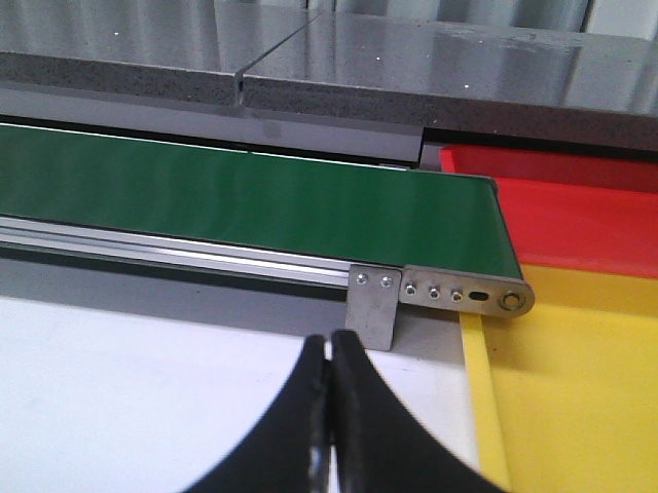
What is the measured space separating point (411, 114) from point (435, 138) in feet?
0.148

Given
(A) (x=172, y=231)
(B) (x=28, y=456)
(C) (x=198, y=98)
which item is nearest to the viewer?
(B) (x=28, y=456)

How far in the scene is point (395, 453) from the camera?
0.069m

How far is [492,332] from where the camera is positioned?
367 millimetres

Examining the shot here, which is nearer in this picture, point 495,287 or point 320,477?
point 320,477

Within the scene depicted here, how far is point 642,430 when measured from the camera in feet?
0.980

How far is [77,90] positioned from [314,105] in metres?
0.320

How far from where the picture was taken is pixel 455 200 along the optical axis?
0.398 metres

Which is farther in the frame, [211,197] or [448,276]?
[211,197]

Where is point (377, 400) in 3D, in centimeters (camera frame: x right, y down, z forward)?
(0.8, 2.7, 8.4)

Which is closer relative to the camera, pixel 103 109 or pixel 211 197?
pixel 211 197

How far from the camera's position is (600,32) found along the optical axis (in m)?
1.069

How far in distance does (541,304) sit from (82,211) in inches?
13.64

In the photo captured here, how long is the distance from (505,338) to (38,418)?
0.302 meters

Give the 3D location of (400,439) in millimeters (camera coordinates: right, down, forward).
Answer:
(10, 29, 73)

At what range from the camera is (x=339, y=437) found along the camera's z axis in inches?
3.63

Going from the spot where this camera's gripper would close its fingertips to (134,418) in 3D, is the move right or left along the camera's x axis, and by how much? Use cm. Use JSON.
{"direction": "left", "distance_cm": 11.5}

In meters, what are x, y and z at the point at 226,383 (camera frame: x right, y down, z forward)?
(-0.067, 0.093, 0.319)

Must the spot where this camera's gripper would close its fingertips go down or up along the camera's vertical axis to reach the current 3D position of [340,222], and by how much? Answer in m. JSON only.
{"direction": "up", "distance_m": 0.041}

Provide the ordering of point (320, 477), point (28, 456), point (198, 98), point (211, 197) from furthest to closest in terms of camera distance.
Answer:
point (198, 98), point (211, 197), point (28, 456), point (320, 477)

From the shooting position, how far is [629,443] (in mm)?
291

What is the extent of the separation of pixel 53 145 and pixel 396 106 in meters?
0.349

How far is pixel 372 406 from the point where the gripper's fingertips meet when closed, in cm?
3.6

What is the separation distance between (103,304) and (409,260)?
22.8 cm

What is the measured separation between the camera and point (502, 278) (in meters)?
0.307

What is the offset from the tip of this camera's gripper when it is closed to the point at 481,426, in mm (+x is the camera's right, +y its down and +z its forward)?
(79, 70, 152)

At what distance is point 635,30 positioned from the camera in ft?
3.439
